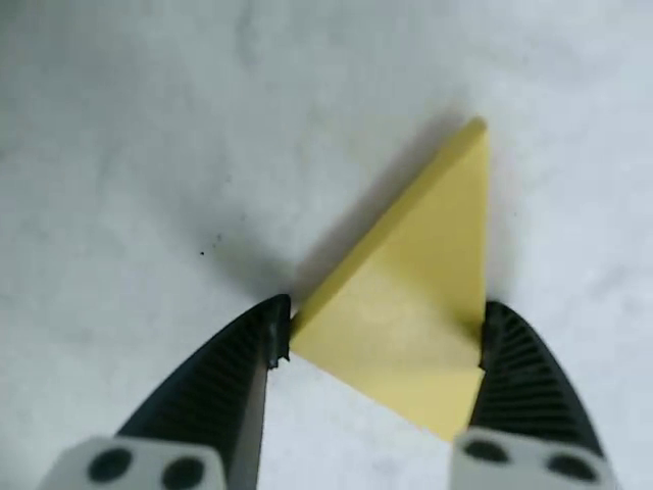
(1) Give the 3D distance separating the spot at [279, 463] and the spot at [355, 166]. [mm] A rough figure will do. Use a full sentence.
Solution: As the crow flies, the spot at [279, 463] to the spot at [355, 166] is 104mm.
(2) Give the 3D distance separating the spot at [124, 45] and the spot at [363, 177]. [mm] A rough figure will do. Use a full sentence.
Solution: As the crow flies, the spot at [124, 45] to the spot at [363, 177] is 54mm.
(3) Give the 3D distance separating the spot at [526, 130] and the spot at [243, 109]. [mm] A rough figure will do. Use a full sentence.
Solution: As the crow flies, the spot at [526, 130] to the spot at [243, 109] is 57mm.
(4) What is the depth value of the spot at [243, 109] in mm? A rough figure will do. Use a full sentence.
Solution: The range from the camera to the spot at [243, 109] is 95mm.
